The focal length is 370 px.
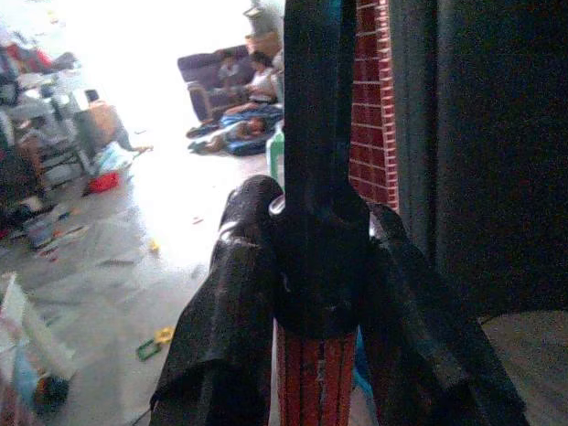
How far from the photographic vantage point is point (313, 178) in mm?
73

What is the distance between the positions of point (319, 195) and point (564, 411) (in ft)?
3.725

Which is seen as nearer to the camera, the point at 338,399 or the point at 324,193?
the point at 324,193

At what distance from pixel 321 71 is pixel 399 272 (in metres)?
0.040

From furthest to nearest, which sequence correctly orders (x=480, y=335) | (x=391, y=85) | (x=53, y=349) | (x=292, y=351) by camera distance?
(x=53, y=349) → (x=391, y=85) → (x=292, y=351) → (x=480, y=335)

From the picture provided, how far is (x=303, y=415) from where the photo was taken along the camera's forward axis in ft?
0.331

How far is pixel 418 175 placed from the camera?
2.951 ft

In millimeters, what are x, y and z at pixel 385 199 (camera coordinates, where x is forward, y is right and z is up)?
(927, 253, 33)

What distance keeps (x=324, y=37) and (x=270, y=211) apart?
1.43 inches

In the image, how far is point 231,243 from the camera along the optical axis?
75 millimetres

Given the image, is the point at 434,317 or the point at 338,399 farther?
the point at 338,399

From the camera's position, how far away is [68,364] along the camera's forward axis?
48.65 inches

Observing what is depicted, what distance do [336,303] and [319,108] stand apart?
0.041 meters

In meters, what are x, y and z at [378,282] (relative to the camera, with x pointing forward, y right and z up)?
(0.074, 0.019, -0.014)

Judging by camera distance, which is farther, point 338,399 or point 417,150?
point 417,150

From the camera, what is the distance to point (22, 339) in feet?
3.783

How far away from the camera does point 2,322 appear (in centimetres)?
90.7

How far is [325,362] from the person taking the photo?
9.0 centimetres

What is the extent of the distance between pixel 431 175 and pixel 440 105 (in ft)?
0.569

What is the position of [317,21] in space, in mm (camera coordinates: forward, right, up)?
(63, 6, 32)

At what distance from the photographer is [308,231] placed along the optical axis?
0.244 ft

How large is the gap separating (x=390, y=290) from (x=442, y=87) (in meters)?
0.846

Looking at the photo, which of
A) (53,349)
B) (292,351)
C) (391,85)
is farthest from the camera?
(53,349)
